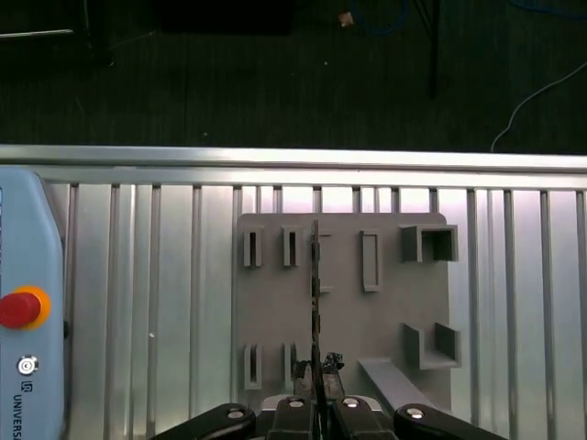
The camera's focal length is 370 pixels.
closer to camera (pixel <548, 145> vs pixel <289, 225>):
pixel <289, 225>
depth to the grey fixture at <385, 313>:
35.2 centimetres
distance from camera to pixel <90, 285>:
34.6 centimetres
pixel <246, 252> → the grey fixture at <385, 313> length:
14.7 centimetres
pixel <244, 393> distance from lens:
34.5 centimetres
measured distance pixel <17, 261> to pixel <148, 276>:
10.8 centimetres
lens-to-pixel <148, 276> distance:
34.9 centimetres
